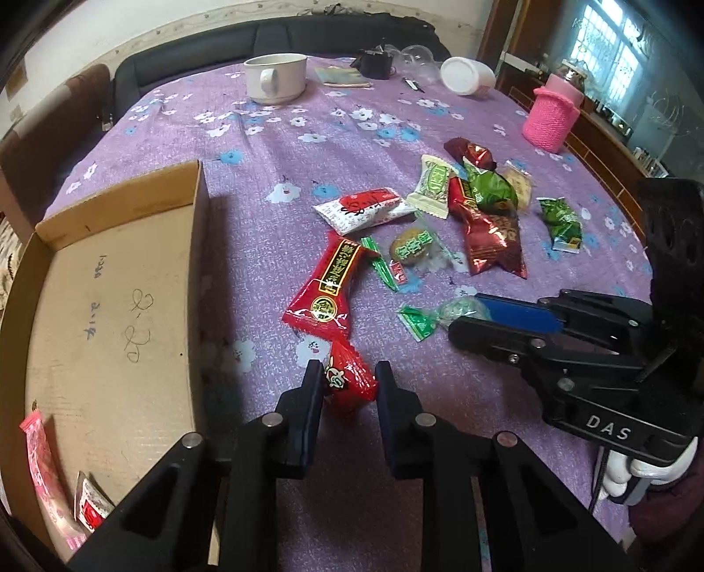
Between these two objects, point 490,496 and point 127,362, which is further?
point 127,362

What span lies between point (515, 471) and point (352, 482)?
0.266 feet

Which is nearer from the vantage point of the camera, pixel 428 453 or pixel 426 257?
pixel 428 453

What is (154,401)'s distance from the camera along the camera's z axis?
10.7 centimetres

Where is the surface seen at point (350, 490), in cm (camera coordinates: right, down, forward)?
(0.1, 9.0, 10.4)

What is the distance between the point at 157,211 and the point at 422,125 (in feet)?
0.97

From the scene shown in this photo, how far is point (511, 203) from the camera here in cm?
17.8

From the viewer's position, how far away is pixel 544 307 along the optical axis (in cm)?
12.3

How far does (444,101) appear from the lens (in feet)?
1.13

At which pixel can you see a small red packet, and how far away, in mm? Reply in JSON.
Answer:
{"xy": [347, 383], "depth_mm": 105}

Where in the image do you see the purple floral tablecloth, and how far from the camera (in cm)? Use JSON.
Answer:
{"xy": [273, 145], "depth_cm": 21.6}

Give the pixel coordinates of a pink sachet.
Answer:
(39, 461)

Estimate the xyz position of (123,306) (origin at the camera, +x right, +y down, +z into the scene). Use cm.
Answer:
(-14.4, 0.5, 12.9)

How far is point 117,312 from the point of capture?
12.6cm

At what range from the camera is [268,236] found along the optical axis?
6.65 inches

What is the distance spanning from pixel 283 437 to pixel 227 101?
41.3 cm

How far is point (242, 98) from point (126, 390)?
0.38 metres

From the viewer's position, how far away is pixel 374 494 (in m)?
0.10

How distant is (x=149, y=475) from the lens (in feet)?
0.15

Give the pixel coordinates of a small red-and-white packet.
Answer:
[89,512]

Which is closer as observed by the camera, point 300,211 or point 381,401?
point 381,401
